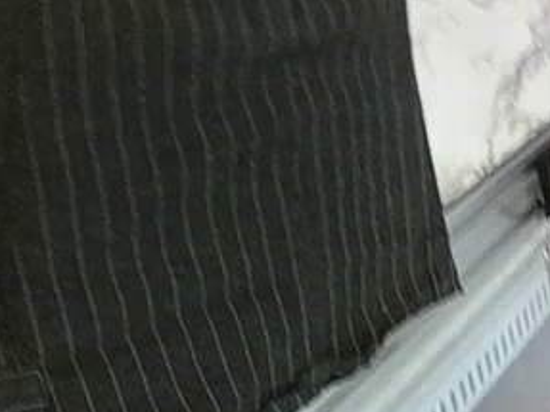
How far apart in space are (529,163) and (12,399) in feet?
1.195

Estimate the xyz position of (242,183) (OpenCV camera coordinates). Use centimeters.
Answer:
(-1.3, -0.9, 26.2)

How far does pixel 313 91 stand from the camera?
0.283 meters

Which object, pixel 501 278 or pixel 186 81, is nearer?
pixel 186 81

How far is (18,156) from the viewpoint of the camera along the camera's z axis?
203mm

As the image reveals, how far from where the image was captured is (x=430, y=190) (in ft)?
1.081

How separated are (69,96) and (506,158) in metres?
0.292

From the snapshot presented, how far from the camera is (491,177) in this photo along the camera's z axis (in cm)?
39.2

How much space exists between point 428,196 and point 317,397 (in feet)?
0.386

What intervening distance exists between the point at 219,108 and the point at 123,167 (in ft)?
0.157

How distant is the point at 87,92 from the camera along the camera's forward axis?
219 millimetres

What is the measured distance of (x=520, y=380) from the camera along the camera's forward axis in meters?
0.425

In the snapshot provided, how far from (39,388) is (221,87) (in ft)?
0.434

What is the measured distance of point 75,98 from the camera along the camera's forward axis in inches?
8.53

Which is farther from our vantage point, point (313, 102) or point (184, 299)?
point (313, 102)

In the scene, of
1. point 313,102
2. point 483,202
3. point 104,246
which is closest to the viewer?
point 104,246

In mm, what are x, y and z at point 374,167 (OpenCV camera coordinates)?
(48, -19, 310)

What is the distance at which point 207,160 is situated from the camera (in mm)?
251

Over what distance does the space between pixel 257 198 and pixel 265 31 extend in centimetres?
7.0

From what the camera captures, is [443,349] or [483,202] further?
[483,202]

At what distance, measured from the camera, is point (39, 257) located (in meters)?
0.206

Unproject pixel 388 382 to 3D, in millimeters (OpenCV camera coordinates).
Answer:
(59, 93, 330)

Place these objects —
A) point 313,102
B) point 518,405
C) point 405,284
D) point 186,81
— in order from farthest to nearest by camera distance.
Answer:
1. point 518,405
2. point 405,284
3. point 313,102
4. point 186,81
